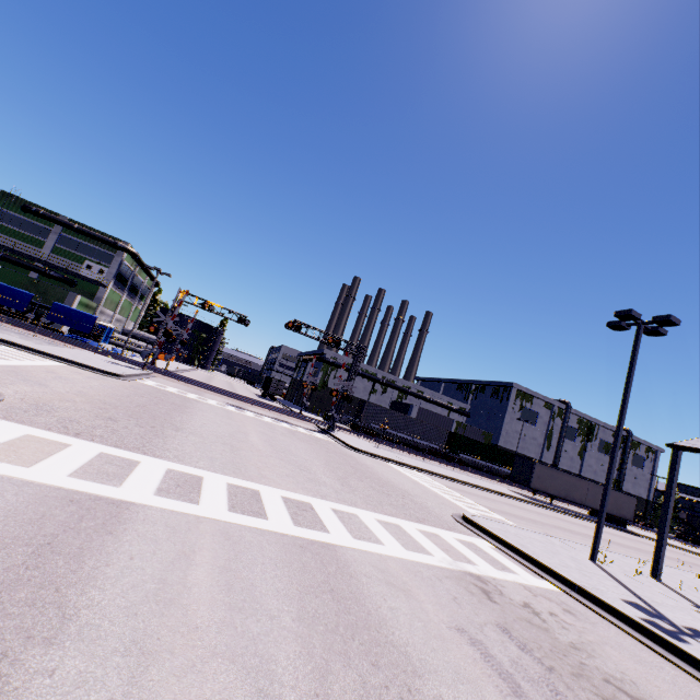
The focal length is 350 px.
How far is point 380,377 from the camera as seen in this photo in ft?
203

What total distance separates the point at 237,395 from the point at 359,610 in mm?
34315

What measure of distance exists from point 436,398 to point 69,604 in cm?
6567

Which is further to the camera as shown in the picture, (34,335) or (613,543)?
(34,335)

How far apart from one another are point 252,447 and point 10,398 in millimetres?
7359

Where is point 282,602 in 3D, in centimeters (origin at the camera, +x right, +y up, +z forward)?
(-88, -331, 459)

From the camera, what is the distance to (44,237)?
1906 inches

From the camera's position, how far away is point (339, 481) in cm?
1318

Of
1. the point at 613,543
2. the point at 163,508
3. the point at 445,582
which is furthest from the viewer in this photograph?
the point at 613,543

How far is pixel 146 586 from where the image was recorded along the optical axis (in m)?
4.00

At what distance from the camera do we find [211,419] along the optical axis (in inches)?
687

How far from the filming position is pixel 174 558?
15.5ft

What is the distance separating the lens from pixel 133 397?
16.0 m

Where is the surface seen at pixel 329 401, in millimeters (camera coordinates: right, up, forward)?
(-3409, -8753, 58969)

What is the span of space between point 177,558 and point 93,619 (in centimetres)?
147

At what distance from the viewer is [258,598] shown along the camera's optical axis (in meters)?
4.49

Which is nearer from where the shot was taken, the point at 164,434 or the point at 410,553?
the point at 410,553

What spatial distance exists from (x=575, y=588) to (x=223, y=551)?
940cm

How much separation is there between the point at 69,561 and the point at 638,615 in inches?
462

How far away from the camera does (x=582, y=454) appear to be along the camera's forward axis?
6450 cm

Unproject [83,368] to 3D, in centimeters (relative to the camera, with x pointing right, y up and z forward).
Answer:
(-1483, -100, 1948)

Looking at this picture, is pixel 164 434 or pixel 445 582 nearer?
pixel 445 582

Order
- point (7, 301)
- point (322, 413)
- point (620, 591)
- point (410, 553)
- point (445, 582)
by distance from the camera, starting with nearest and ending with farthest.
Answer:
point (445, 582), point (410, 553), point (620, 591), point (7, 301), point (322, 413)
